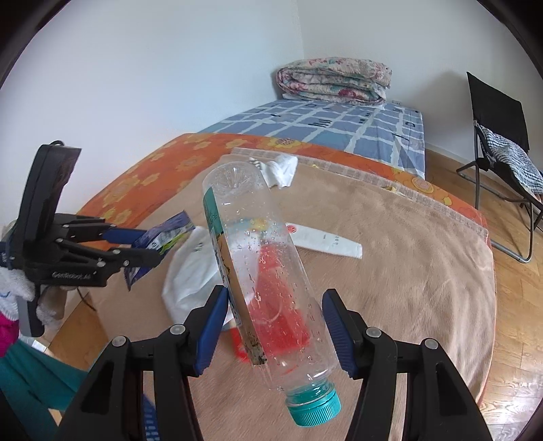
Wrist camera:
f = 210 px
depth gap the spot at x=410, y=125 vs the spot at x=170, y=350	72.2 cm
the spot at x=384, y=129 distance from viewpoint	69.8 cm
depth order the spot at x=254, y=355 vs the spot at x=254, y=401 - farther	The spot at x=254, y=401
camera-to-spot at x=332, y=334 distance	9.3 cm
